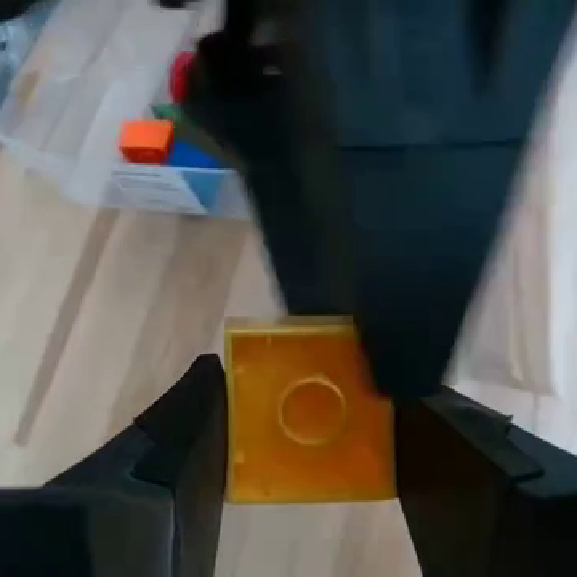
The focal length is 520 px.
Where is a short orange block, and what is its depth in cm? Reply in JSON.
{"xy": [308, 414], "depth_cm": 9.5}
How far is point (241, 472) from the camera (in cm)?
9.4
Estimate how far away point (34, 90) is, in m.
0.41
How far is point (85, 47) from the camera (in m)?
0.42
